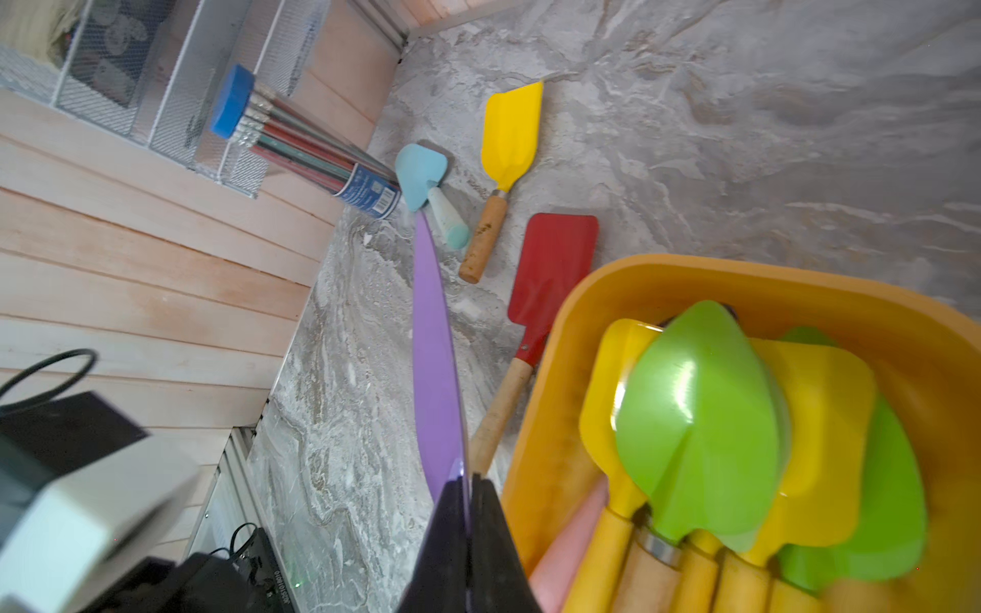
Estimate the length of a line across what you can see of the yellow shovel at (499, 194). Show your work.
Real span ≈ 15.8 cm
Endpoints: (489, 256), (518, 89)
Span in the image = √((518 − 489)² + (256 − 89)²) = 169 px
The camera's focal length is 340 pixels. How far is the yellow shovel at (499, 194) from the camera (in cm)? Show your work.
Depth = focal length × real span / span in the image = 340 × 15.8 / 169 = 31.8 cm
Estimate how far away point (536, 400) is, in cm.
20.2
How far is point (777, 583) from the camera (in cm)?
15.7
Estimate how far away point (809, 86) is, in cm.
20.8
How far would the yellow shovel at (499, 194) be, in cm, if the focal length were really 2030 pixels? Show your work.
Depth = focal length × real span / span in the image = 2030 × 15.8 / 169 = 189.8 cm
